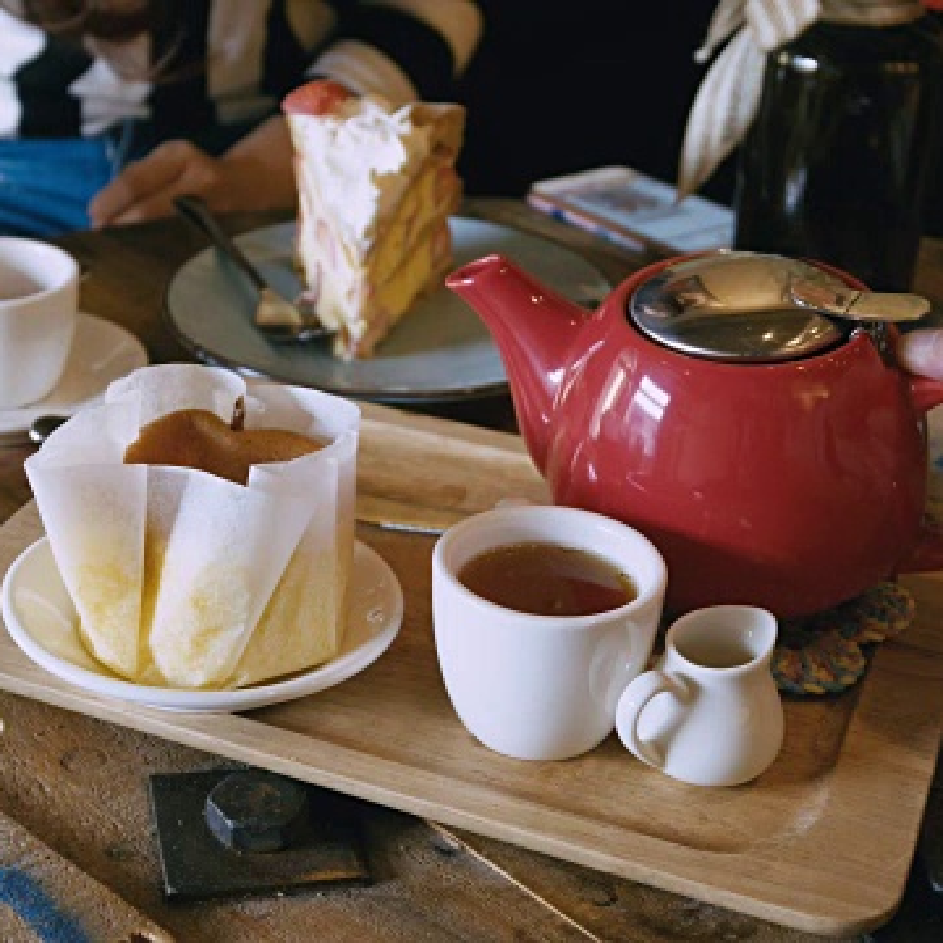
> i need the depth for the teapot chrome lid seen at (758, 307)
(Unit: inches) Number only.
33.6
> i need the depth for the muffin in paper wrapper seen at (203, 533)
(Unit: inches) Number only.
32.6
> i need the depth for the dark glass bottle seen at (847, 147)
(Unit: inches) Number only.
44.1
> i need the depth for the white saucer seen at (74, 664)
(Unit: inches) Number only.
33.8
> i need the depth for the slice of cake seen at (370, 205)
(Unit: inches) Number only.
44.7
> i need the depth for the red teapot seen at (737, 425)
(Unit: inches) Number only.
33.1
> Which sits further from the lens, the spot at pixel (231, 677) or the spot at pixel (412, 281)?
spot at pixel (412, 281)
